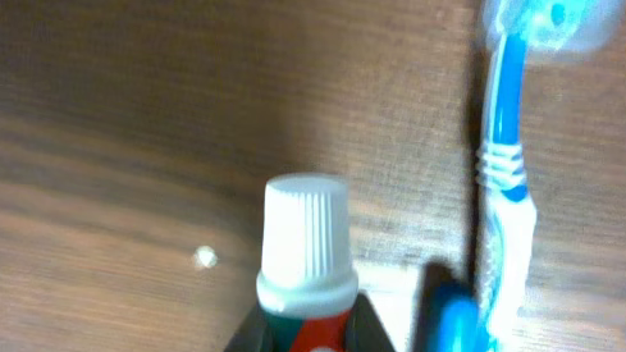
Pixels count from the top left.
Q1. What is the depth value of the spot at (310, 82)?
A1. About 10.3 cm from the camera.

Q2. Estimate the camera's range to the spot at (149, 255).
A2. The spot at (149, 255) sits about 11.6 cm away.

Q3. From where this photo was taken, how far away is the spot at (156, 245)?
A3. Estimated at 11.5 cm.

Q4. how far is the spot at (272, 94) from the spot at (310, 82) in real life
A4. Around 1.0 cm.

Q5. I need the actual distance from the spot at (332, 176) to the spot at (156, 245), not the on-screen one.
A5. About 5.3 cm apart.

